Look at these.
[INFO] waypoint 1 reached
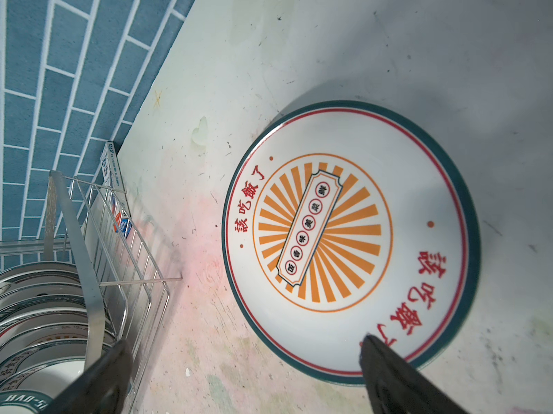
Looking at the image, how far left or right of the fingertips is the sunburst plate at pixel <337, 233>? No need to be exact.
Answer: 68 mm to the right
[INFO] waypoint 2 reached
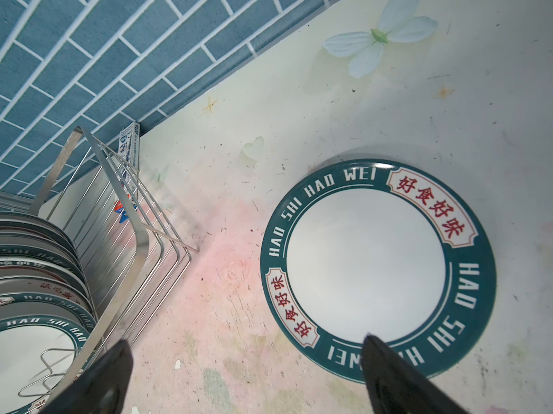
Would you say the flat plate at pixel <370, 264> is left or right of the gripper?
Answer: right
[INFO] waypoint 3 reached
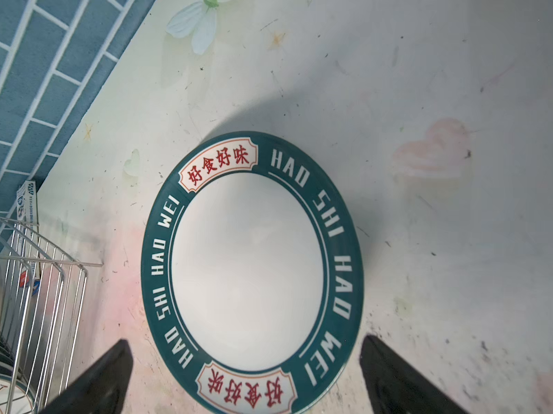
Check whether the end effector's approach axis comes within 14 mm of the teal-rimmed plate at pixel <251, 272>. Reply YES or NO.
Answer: NO
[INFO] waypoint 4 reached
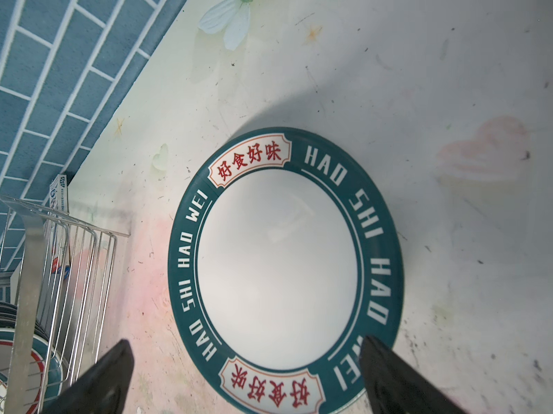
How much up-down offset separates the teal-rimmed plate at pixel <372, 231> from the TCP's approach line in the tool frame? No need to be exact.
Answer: 26 mm up
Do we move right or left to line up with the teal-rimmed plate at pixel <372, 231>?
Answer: right
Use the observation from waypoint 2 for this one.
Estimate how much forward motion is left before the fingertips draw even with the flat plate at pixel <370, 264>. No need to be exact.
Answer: about 116 mm
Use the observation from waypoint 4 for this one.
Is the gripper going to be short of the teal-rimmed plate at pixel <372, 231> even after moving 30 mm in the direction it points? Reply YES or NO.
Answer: YES
